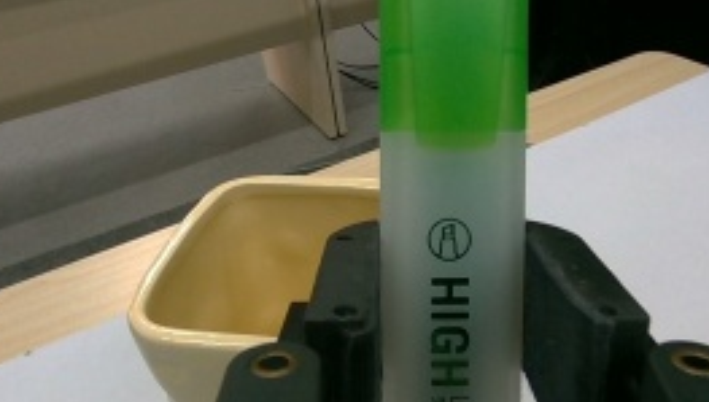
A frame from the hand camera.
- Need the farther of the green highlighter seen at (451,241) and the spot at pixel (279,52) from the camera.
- It's the spot at pixel (279,52).
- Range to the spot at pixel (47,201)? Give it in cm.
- Looks like 183.3 centimeters.
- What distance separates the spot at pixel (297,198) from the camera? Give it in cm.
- It's roughly 22.3 centimeters from the lens.
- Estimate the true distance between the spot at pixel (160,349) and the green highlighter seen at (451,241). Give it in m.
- Around 0.111 meters.
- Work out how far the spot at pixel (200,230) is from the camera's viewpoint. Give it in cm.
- Somewhere near 21.0 centimeters.
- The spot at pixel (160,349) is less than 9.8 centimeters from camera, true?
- no
